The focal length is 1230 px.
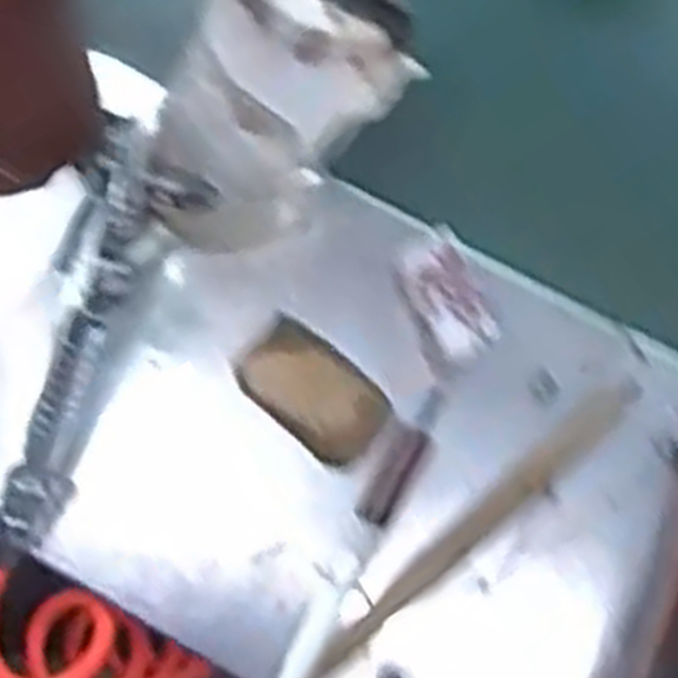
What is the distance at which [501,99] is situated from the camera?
0.858m

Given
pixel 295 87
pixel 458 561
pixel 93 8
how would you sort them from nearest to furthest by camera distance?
pixel 295 87
pixel 458 561
pixel 93 8

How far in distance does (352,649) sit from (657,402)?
183 millimetres

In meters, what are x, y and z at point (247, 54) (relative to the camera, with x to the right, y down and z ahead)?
(-0.038, -0.116, 0.497)

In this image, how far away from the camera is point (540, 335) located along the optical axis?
603mm

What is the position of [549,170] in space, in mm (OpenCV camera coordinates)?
(151, -121, 879)

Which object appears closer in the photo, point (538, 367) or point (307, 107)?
point (307, 107)

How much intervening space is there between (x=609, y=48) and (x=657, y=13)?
0.040 meters

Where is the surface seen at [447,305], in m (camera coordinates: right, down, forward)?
(0.049, -0.015, 0.561)

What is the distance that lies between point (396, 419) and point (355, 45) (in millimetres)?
186

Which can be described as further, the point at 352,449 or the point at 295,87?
the point at 352,449

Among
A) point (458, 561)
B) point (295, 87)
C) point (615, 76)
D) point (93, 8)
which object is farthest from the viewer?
point (615, 76)

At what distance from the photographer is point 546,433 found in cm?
60.0

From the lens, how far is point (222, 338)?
0.627 meters

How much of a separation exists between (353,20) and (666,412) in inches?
9.52

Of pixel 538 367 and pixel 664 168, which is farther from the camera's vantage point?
pixel 664 168

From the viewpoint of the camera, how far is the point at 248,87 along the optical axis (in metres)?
0.501

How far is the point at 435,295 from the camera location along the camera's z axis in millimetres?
562

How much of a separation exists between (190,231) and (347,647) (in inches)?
8.04

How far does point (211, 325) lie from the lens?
2.057 ft

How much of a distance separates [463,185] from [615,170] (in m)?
0.109

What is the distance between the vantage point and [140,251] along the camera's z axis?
1.986ft

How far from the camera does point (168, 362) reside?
2.018ft
